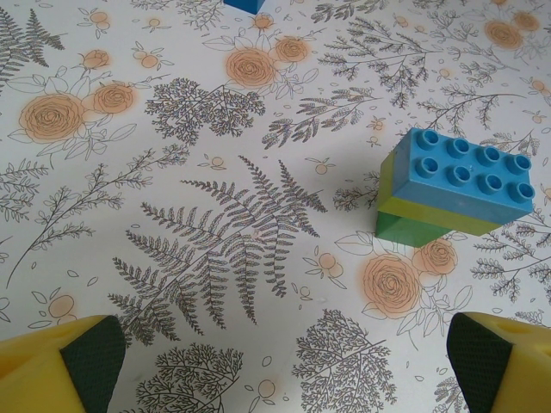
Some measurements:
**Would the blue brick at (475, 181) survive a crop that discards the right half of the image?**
no

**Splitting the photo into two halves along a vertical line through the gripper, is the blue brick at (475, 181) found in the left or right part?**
right

